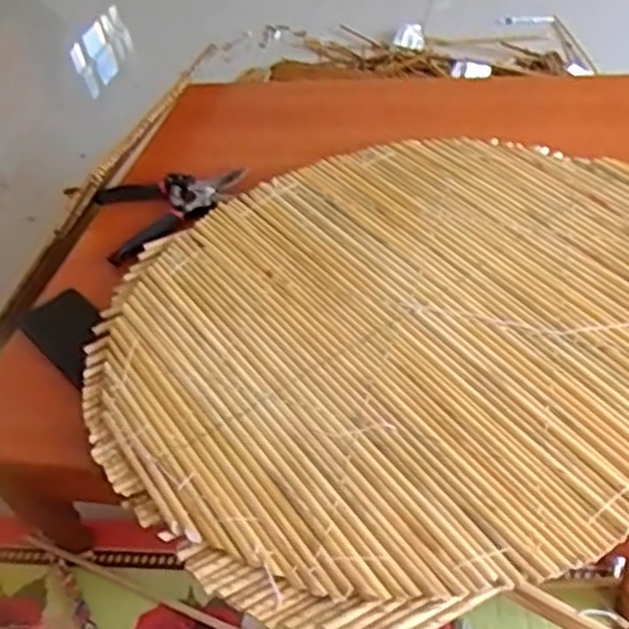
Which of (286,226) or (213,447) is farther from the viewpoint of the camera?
(286,226)

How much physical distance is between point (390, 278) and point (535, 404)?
0.209m

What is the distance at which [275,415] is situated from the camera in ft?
2.171

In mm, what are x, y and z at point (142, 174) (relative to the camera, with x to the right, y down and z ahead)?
(-233, -190, 1061)

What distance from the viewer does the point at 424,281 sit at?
75.3 cm

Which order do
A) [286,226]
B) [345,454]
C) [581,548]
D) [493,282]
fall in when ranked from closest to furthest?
1. [581,548]
2. [345,454]
3. [493,282]
4. [286,226]

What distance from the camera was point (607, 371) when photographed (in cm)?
63.5

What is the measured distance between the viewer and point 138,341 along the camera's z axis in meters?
0.746

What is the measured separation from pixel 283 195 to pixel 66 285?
263mm

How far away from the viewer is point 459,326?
2.304 ft

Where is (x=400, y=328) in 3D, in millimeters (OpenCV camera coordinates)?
(82, 14, 714)

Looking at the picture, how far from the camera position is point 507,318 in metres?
0.699

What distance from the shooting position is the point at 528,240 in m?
0.769

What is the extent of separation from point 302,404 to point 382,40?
1.196 meters

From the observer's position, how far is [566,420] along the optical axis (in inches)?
23.93

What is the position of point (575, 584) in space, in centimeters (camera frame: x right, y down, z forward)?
(26.6, 27.5, 74.5)

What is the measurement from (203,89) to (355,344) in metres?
0.536

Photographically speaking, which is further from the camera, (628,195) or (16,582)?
(16,582)

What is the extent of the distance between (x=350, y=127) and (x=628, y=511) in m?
0.627

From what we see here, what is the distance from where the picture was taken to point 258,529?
1.913ft

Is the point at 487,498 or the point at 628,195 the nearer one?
the point at 487,498

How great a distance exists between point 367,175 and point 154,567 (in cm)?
51.2

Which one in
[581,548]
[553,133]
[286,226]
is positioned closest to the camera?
[581,548]
